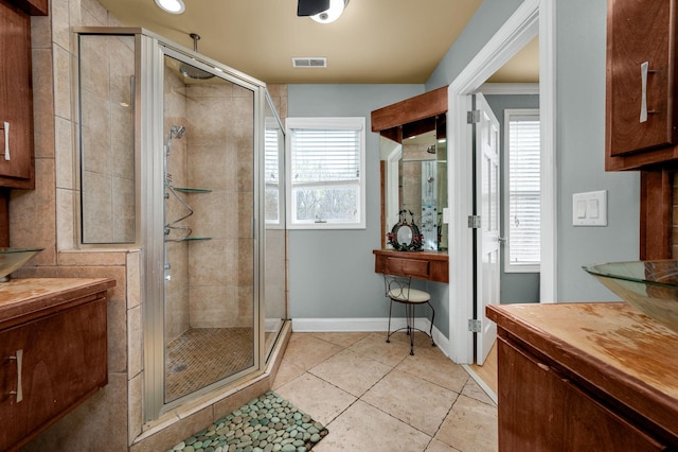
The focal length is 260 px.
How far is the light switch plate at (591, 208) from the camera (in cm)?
97.8
